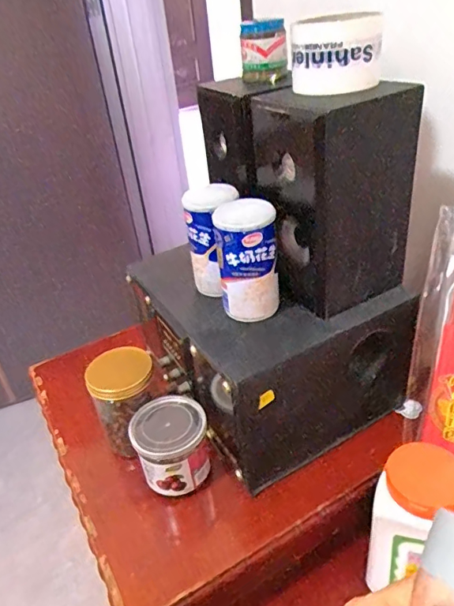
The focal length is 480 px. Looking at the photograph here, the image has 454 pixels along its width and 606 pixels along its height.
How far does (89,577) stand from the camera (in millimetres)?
1295

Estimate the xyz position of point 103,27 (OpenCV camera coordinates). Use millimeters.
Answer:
(-385, -863, 1504)

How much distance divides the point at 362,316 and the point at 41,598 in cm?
126.9

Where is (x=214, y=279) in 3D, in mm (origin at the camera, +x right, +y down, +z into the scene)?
(-15, -28, 578)

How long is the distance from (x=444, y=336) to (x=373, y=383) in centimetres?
10.4

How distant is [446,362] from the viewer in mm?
531

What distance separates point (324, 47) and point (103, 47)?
126.1 cm

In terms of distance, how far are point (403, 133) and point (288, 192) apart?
12.7 centimetres

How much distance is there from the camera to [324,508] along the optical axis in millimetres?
541

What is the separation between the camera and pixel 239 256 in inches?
19.72

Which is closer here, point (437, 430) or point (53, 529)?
point (437, 430)

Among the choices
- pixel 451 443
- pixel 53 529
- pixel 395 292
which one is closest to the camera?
pixel 451 443

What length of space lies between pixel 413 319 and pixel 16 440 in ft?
5.287

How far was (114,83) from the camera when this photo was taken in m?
1.546

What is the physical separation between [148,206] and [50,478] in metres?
1.094

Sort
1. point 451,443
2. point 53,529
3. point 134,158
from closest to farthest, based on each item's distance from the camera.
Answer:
1. point 451,443
2. point 53,529
3. point 134,158

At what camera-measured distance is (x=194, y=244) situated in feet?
1.881

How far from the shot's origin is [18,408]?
1881 millimetres

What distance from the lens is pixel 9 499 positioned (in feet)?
5.163

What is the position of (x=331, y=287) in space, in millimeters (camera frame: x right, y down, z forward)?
(114, -17, 525)

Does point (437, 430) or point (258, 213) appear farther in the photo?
point (437, 430)

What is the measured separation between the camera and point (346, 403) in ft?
1.915

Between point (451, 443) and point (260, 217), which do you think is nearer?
point (260, 217)
